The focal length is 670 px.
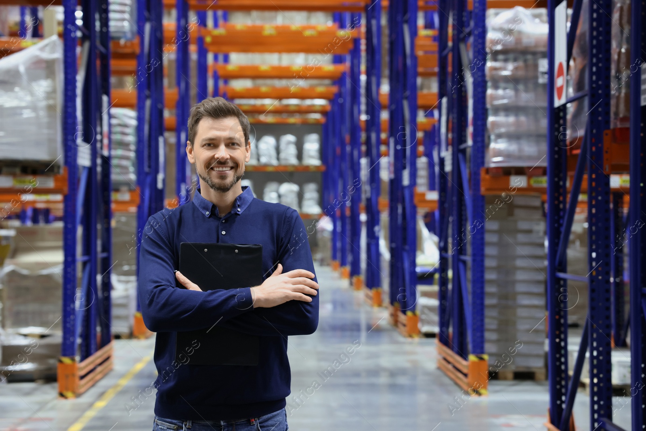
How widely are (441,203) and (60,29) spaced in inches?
199

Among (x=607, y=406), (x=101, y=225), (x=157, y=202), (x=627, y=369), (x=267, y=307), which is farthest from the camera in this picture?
(x=157, y=202)

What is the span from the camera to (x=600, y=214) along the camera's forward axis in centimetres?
419

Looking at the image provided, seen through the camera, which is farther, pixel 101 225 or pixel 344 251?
pixel 344 251

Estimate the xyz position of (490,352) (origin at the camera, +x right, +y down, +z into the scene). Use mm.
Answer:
(1819, 1492, 7273)

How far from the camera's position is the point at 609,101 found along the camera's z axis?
4238 mm

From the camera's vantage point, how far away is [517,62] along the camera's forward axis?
671 centimetres

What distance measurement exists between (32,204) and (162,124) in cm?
271

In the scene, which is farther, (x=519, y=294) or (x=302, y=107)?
(x=302, y=107)

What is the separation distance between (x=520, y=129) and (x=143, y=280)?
5132 millimetres

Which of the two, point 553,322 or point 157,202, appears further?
point 157,202

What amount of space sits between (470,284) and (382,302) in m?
7.27

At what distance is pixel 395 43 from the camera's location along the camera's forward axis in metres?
11.2

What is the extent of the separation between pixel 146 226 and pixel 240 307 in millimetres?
488

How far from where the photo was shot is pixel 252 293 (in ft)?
6.89

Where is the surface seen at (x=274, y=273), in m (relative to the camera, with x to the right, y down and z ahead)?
(-0.16, 0.19, 2.21)

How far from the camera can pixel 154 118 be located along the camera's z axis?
34.5 feet

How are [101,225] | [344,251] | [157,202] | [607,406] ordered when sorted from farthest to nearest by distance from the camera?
[344,251], [157,202], [101,225], [607,406]

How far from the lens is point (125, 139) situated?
9438mm

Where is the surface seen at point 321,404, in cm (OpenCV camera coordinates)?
(-2, 179, 634)

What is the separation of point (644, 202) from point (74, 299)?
508 cm

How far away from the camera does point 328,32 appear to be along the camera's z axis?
1426 centimetres

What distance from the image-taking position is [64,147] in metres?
6.56
